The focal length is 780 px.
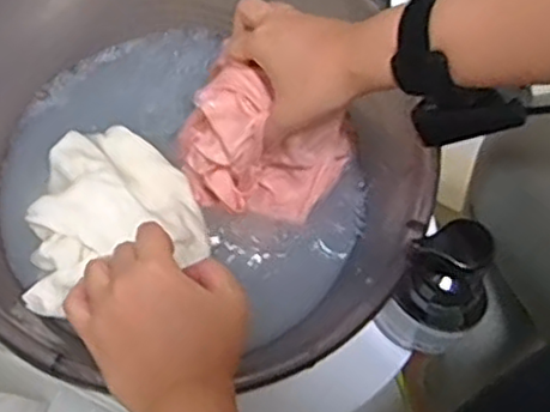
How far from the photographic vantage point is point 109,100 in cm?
68.5

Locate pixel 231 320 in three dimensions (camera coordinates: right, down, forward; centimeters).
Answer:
(-2.6, 6.8, 46.1)

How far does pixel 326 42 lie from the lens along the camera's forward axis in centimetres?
51.7

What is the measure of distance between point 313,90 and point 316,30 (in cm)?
4.5

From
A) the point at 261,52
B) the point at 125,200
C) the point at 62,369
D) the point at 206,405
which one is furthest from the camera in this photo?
the point at 125,200

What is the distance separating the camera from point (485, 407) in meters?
0.557

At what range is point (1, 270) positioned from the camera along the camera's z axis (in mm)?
585

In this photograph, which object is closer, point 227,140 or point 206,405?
point 206,405

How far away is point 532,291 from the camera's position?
2.110 ft

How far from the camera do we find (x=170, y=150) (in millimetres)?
655

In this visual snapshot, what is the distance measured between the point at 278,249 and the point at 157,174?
0.118 metres

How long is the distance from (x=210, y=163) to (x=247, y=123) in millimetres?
49

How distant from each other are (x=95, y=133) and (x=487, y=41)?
1.205 ft

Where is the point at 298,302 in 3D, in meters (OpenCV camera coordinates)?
(0.019, 0.078, 0.631)

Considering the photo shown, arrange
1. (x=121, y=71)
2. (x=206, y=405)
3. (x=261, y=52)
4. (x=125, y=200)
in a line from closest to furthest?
(x=206, y=405)
(x=261, y=52)
(x=125, y=200)
(x=121, y=71)

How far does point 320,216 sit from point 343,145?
6.2cm

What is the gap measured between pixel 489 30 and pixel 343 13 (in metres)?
0.228

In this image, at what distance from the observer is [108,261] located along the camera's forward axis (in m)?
0.506

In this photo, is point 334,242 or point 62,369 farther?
point 334,242

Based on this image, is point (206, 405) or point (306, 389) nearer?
point (206, 405)

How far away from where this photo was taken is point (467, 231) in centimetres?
52.0

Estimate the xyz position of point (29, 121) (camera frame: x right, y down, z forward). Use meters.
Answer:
(-0.214, -0.074, 0.669)

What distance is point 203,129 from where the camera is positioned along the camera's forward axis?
0.611m
